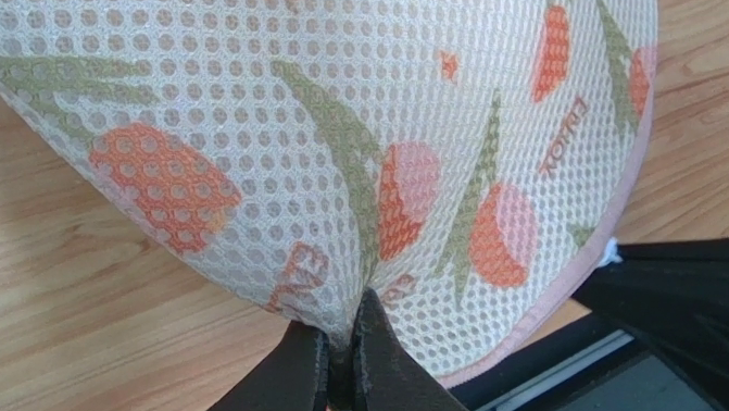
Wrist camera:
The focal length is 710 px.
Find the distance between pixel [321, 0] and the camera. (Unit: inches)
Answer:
4.9 inches
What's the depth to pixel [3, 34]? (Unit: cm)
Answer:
10.6 centimeters
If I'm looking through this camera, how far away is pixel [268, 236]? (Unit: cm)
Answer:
12.2 centimeters
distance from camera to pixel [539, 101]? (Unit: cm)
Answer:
17.0 centimeters
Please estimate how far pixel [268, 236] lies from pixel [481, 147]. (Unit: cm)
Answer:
5.9 centimeters
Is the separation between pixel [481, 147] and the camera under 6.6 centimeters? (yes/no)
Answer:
no
